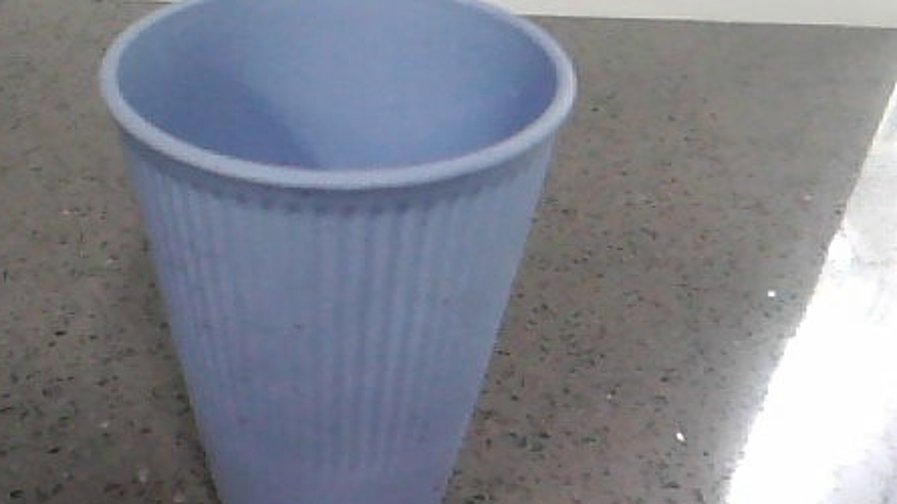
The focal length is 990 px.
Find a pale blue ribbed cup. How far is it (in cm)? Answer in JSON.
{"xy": [339, 138], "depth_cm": 22.3}
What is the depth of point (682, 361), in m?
0.279
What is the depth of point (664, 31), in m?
0.452
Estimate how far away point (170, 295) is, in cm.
18.5
